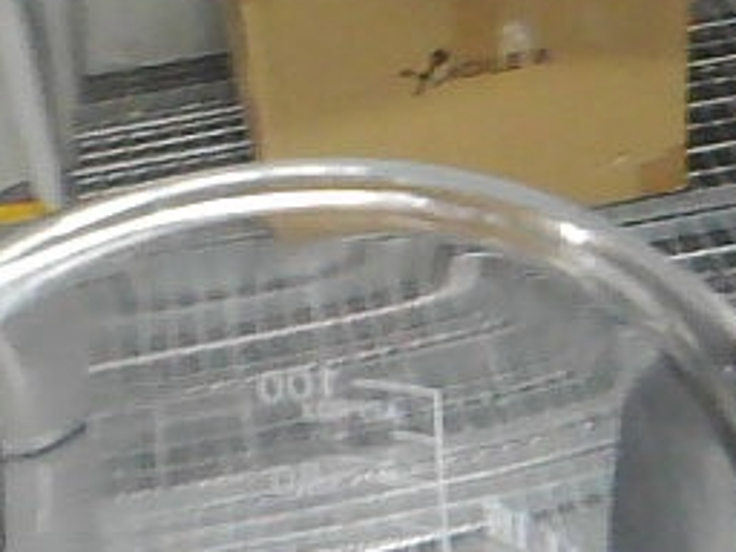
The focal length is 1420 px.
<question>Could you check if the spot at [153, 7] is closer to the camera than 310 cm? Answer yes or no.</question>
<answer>yes</answer>
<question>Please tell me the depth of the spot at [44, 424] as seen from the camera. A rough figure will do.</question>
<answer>12 cm.</answer>
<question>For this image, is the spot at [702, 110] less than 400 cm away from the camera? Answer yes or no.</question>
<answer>yes</answer>
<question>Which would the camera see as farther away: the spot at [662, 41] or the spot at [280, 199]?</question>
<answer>Probably the spot at [662, 41].</answer>
